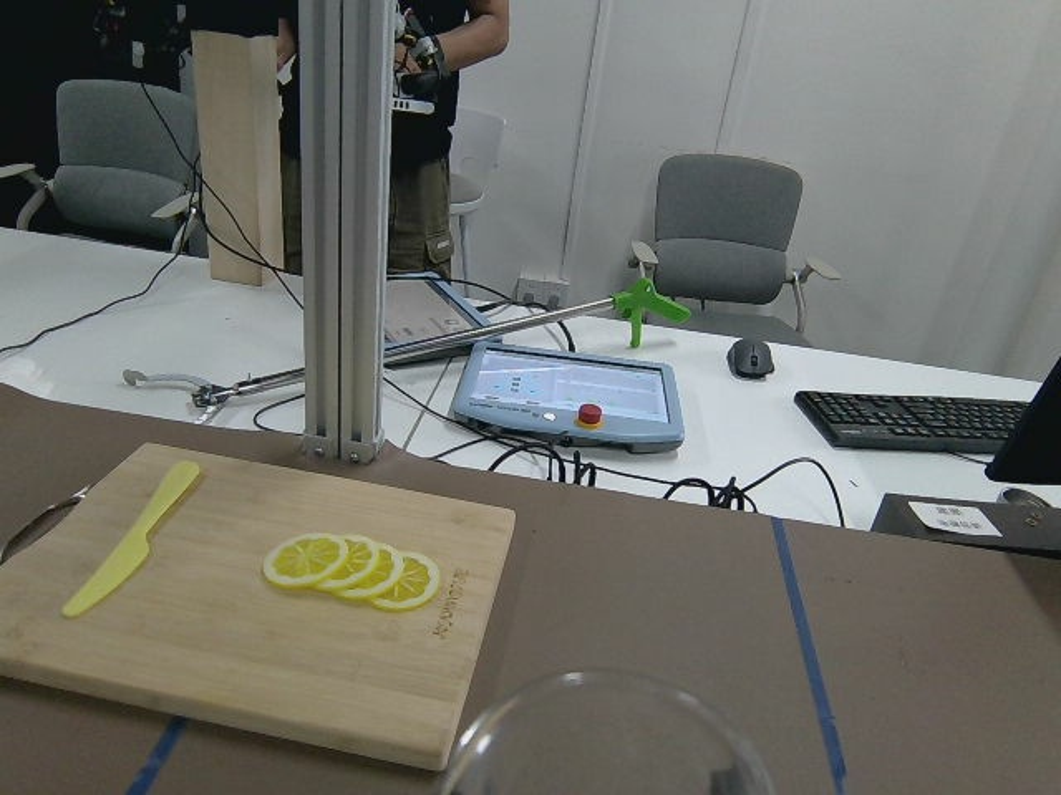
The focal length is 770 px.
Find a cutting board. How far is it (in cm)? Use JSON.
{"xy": [196, 638], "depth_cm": 48.4}
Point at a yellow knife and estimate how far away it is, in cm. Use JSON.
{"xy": [126, 555], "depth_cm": 53.6}
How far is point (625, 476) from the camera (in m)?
0.906
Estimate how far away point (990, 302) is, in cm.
226.4
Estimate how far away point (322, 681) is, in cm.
46.7
